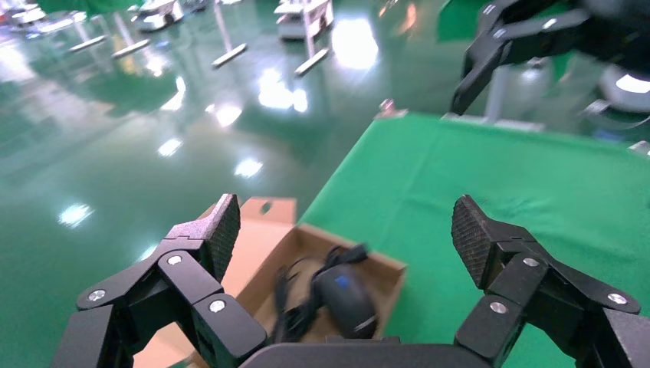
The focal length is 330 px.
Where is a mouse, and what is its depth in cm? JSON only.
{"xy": [342, 290], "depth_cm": 40.0}
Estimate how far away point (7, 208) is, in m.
1.718
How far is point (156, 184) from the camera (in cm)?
177.8
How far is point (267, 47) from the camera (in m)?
3.255
